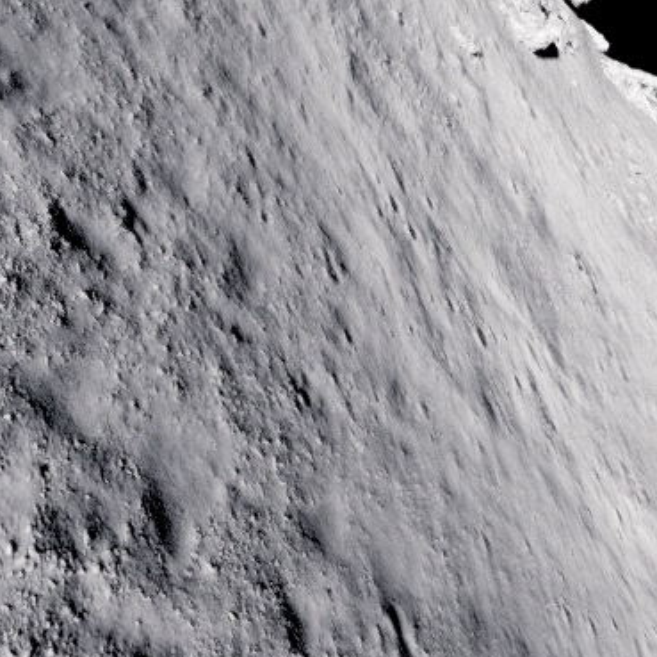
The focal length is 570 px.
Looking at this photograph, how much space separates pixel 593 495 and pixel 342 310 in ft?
35.1

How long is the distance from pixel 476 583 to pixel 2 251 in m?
9.49

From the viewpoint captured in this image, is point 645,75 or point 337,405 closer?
point 337,405

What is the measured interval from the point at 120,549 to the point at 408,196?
12.5 metres

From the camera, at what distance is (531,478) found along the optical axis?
14.7 metres

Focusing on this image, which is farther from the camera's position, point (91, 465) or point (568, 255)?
point (568, 255)

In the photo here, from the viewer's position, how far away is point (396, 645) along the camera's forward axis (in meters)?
8.99

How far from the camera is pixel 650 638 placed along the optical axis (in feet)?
51.6

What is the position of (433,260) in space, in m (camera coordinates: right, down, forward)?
(3.07, -1.99, 16.06)

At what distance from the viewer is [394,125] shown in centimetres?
1801

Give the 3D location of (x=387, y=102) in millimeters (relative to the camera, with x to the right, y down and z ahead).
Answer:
(1999, -7696, 18326)

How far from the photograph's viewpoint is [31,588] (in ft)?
19.5

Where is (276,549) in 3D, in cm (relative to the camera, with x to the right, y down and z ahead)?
(-58, 277, 810)

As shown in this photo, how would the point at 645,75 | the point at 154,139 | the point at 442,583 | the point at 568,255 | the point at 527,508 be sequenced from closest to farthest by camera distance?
the point at 154,139 < the point at 442,583 < the point at 527,508 < the point at 568,255 < the point at 645,75

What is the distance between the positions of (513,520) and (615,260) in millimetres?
18788

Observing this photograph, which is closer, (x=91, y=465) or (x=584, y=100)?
(x=91, y=465)

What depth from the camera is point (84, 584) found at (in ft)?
20.6

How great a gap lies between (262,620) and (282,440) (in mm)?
2266

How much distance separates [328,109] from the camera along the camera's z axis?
1502 cm

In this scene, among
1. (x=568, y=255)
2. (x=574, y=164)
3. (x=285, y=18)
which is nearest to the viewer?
(x=285, y=18)

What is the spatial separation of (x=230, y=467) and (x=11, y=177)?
449 cm

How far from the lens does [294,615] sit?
791 centimetres

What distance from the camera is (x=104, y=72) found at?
30.3ft
